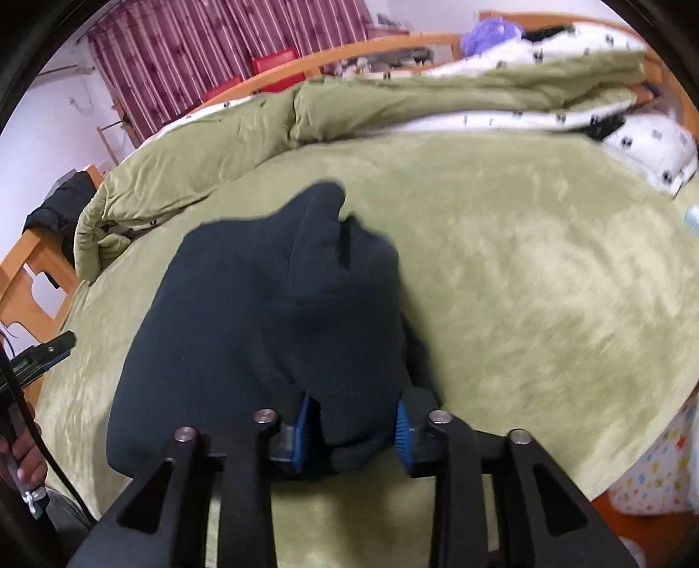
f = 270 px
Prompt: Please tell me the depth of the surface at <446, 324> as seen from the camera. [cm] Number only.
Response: 19.0

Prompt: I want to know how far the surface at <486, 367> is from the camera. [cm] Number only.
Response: 16.2

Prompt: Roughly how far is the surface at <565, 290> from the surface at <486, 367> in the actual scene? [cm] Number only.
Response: 10.3

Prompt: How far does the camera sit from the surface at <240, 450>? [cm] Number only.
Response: 6.1

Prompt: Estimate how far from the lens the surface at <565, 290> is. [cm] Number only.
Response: 17.4

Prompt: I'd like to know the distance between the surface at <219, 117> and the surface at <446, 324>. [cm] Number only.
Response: 91.4

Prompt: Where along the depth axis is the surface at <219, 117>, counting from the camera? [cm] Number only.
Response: 64.9

